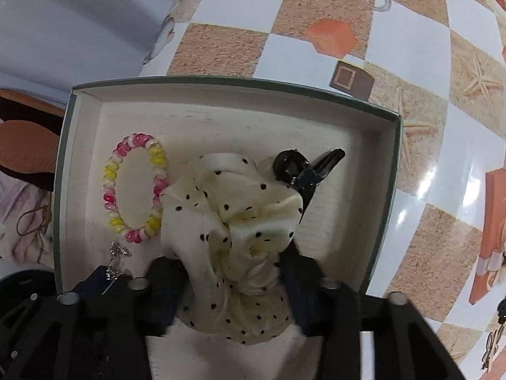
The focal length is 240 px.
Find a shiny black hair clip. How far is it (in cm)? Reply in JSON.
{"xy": [303, 171], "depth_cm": 10.8}
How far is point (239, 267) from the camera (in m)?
0.091
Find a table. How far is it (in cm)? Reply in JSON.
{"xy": [278, 9], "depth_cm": 13.2}
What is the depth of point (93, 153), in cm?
17.8
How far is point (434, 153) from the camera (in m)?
0.103
